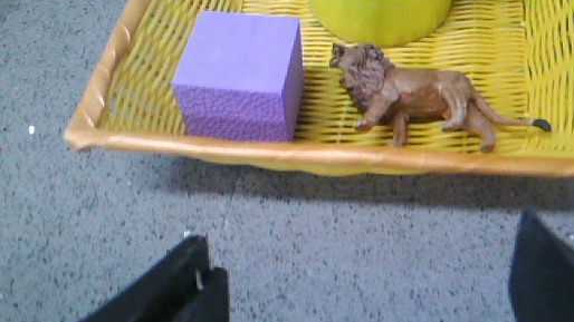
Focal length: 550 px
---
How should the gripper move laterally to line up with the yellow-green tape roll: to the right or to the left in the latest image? right
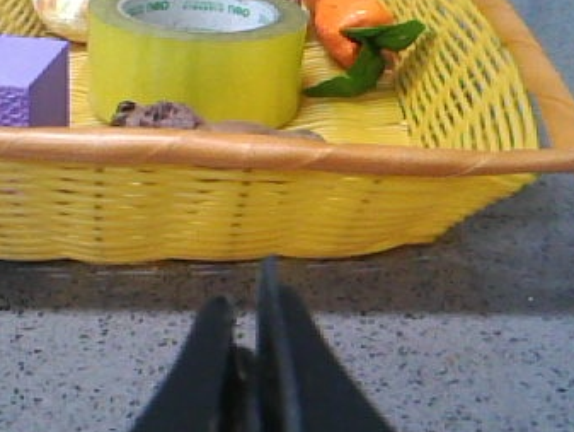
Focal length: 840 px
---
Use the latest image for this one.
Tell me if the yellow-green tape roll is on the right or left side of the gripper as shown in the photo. left
